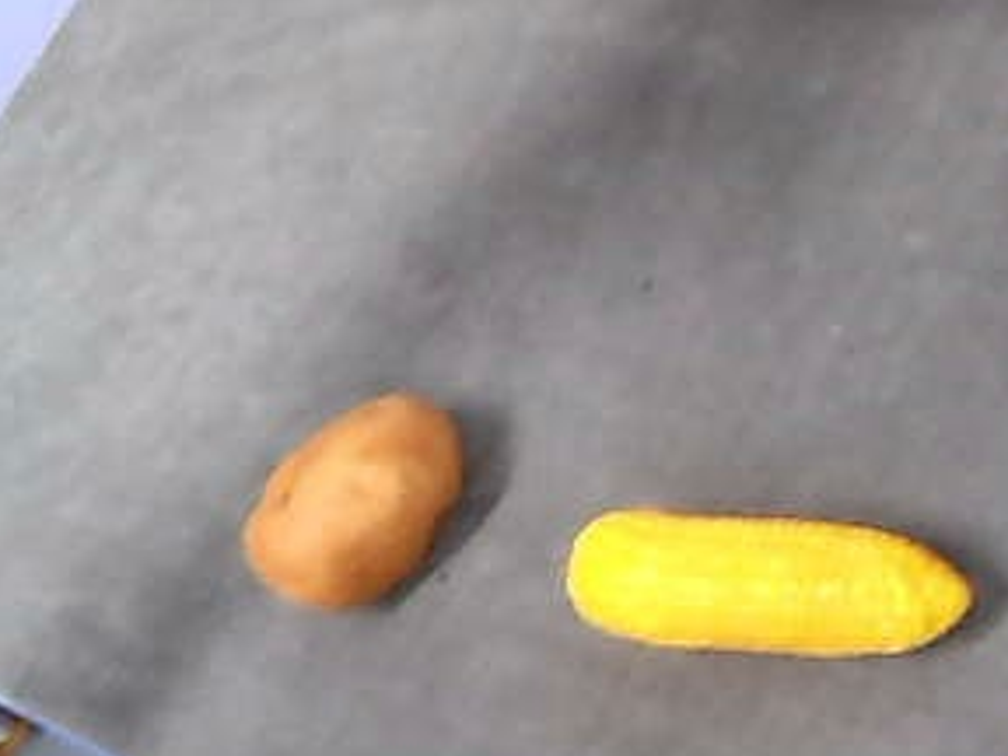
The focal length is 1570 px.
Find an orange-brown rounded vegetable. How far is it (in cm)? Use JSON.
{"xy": [355, 502], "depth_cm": 57.5}
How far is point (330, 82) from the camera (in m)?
0.809
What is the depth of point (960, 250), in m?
0.543
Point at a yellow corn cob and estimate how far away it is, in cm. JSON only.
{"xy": [687, 582], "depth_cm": 49.0}
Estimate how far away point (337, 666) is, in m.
0.605
